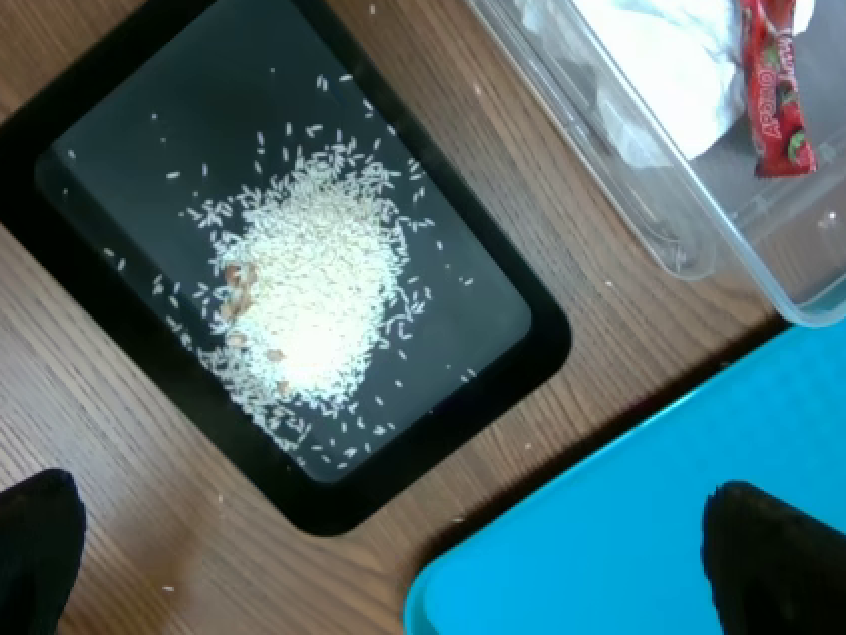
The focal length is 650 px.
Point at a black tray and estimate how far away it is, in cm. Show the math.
Pixel: (165, 105)
Edges: (103, 41), (453, 448)
Apparent size = sqrt((453 - 103)**2 + (448 - 41)**2) = 537 px
Physical size ~ 29.6 cm
Distance = focal length * physical size / apparent size = 650 * 29.6 / 537 = 35.8 cm
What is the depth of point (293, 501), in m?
0.40
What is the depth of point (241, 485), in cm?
39.1
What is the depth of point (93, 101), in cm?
34.0
